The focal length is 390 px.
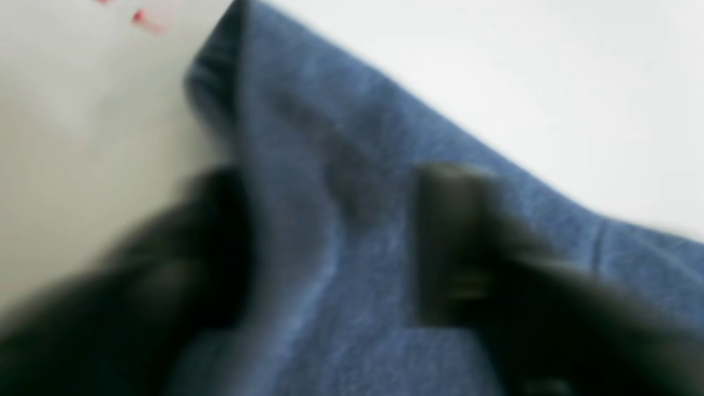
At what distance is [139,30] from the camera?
0.388 feet

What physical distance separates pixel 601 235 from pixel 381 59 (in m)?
0.12

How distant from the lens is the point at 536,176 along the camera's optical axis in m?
0.16

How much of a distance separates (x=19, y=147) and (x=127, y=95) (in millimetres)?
32

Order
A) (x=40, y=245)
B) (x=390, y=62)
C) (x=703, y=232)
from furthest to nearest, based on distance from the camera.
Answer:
(x=703, y=232)
(x=390, y=62)
(x=40, y=245)

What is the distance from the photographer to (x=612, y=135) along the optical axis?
0.653 feet

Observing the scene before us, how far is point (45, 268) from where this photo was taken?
10.2cm

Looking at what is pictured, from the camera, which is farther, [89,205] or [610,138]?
[610,138]

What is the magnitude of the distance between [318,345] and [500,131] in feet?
0.39

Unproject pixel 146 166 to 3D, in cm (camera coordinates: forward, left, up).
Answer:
(11.5, 6.2, 1.0)

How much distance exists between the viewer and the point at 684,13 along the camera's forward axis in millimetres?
242

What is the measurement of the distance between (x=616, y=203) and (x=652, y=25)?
0.12 meters

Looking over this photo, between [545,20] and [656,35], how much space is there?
0.290 ft

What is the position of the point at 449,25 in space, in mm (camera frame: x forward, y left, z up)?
(168, -41, 73)

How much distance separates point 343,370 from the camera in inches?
4.46

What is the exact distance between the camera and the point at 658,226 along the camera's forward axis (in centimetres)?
20.0

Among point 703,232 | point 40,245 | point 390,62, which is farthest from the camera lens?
point 703,232

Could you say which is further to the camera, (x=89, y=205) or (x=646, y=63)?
(x=646, y=63)

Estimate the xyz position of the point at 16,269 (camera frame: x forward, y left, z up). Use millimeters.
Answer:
(99, 90, -19)

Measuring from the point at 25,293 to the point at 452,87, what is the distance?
162mm

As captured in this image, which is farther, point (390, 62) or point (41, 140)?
point (390, 62)

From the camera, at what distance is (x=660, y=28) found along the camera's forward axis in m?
0.23

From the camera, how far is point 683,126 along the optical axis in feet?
0.74
